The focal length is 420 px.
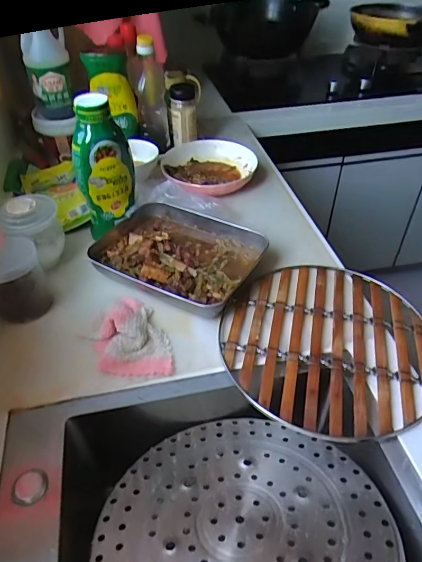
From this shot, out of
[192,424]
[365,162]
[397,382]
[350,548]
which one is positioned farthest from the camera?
[365,162]

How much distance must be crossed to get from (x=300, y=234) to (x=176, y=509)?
0.536 meters

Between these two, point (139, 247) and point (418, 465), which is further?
point (139, 247)

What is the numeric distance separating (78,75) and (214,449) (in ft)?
2.570

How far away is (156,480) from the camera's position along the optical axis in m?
0.515

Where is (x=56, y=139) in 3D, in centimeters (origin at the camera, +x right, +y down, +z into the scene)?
(-34.2, -31.3, 94.0)

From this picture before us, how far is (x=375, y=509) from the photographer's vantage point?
1.484 feet

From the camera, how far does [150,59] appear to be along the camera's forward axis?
0.892 meters

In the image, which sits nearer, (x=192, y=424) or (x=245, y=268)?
(x=192, y=424)

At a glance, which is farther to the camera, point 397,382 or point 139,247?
point 139,247

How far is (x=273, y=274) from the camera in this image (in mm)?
699

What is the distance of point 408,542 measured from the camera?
0.453 m

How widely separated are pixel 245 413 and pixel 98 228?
0.420 m

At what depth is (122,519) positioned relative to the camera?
0.469 meters

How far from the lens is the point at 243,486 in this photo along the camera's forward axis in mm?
496

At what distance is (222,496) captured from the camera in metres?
0.483

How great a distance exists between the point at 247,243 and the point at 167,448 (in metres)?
0.358

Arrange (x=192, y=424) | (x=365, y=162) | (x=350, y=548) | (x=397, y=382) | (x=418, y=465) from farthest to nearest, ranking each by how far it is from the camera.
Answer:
(x=365, y=162)
(x=192, y=424)
(x=397, y=382)
(x=418, y=465)
(x=350, y=548)

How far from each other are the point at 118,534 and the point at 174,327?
0.268 metres

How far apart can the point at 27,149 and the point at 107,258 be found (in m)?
0.447

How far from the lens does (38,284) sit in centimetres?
64.9

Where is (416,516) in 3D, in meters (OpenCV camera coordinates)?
(0.215, 0.247, 0.445)

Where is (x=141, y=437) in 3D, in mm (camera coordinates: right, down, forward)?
(-96, 218, 593)
